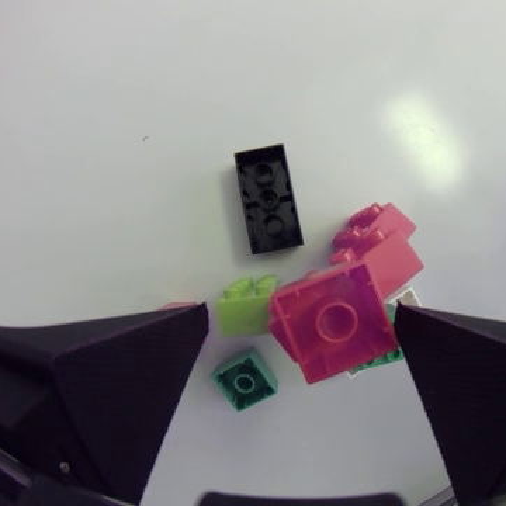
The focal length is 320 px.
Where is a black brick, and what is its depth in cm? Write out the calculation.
Pixel: (269, 200)
Edge pixels: (257, 150), (277, 250)
Size in pixels = sqrt((277 - 257)^2 + (250 - 150)^2) = 102 px
True size: about 6.3 cm
Distance = focal length * true size / size in pixels = 320 * 6.3 / 102 = 19.8 cm
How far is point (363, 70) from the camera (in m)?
0.220
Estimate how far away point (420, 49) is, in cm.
22.3
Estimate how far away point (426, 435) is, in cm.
20.6
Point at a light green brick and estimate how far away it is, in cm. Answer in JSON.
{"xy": [243, 304], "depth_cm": 14.7}
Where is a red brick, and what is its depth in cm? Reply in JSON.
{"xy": [335, 322], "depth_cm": 9.7}
